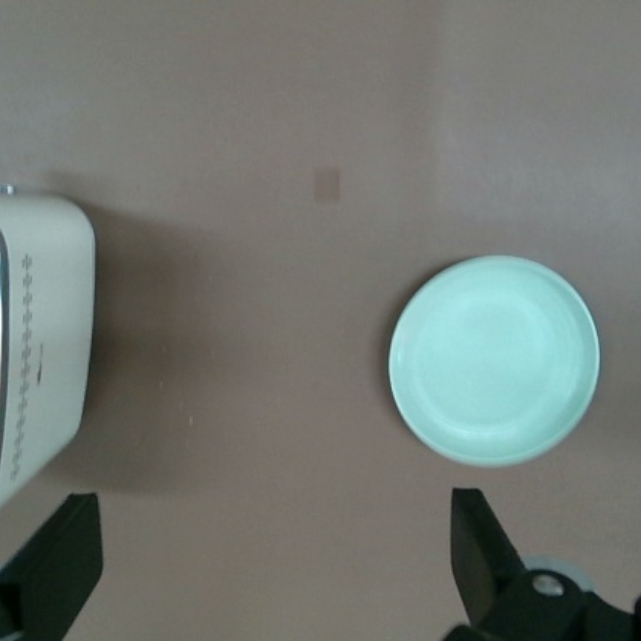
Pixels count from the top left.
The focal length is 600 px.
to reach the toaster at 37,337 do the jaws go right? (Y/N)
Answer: N
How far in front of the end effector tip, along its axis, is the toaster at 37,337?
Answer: 0.278 m
